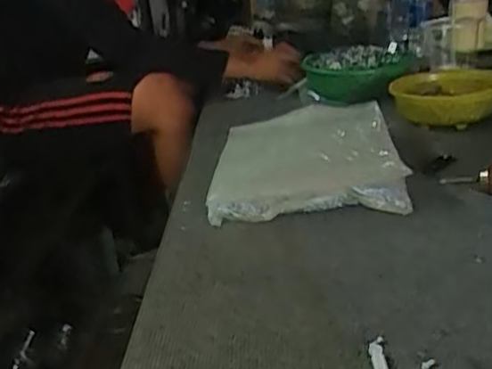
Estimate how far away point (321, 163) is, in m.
0.966
